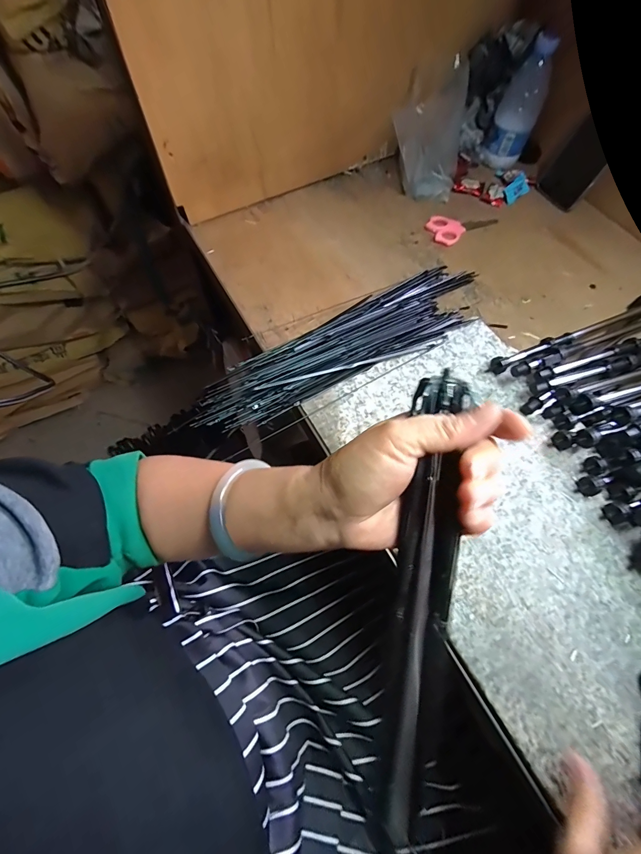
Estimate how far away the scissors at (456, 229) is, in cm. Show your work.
Opposite edges: (429, 219), (496, 223)
True span across the line of sight ≈ 10.3 cm
Span in pixels = √((496 − 429)² + (223 − 219)²) = 67 px
Focal length ≈ 370 px
Distance = focal length × true span / span in pixels = 370 × 10.3 / 67 = 56.9 cm
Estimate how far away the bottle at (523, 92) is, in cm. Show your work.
Opposite edges: (551, 35), (490, 168)
True span across the line of sight ≈ 22.2 cm
Span in pixels = √((551 − 490)² + (168 − 35)²) = 146 px
Distance = focal length × true span / span in pixels = 370 × 22.2 / 146 = 56.3 cm
